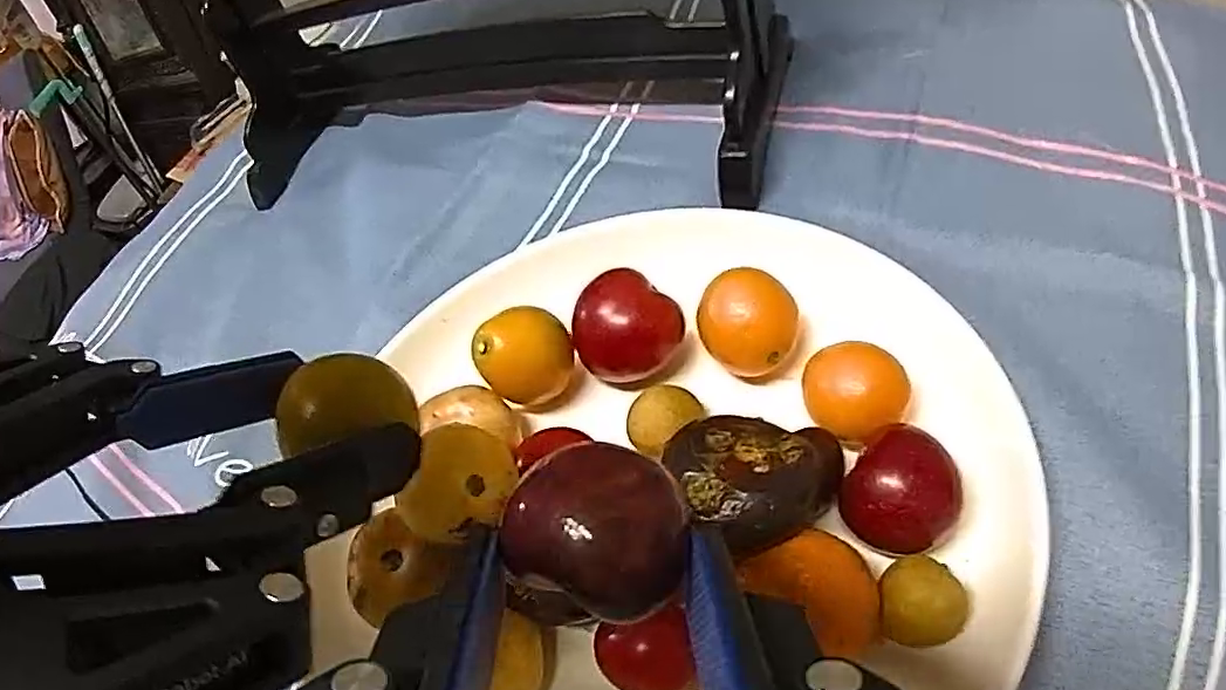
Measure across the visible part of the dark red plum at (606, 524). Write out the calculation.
Real size: about 2.6 cm
Endpoints: (566, 599), (644, 457)
Size in the image = sqrt((644 - 566)^2 + (599 - 457)^2) = 162 px
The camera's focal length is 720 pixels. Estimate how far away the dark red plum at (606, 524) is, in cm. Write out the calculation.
Distance = focal length * real size / size in the image = 720 * 2.6 / 162 = 11.6 cm
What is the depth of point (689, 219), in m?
0.286
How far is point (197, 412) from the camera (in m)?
0.165
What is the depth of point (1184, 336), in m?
0.207
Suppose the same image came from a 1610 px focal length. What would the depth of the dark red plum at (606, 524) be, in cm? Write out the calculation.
Distance = focal length * real size / size in the image = 1610 * 2.6 / 162 = 25.8 cm
